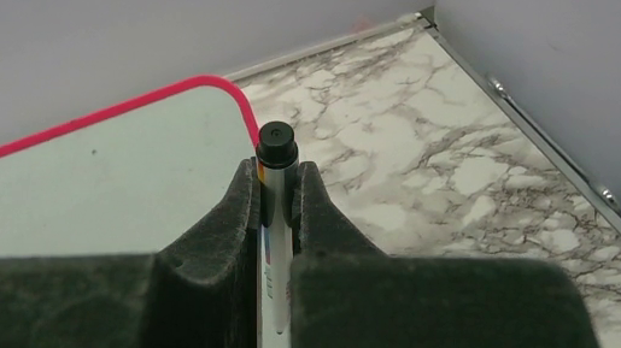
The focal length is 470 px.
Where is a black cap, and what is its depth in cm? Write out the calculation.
Location: (275, 151)
Opposite edges: (277, 122), (277, 167)
Size in the image = 167 − 122 = 45 px
Real size ≈ 1.1 cm
Depth = focal length × real size / size in the image = 470 × 1.1 / 45 = 11.5 cm
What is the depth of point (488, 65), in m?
0.611
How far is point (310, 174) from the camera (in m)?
0.122
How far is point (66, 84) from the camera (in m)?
0.638
